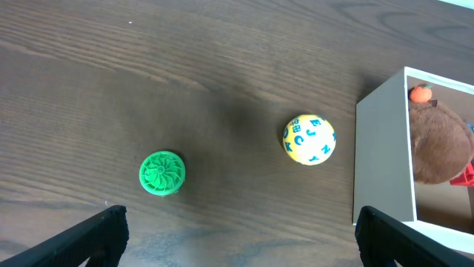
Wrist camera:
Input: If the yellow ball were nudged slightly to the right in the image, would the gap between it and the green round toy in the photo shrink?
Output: No.
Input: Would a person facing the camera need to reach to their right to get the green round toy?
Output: Yes.
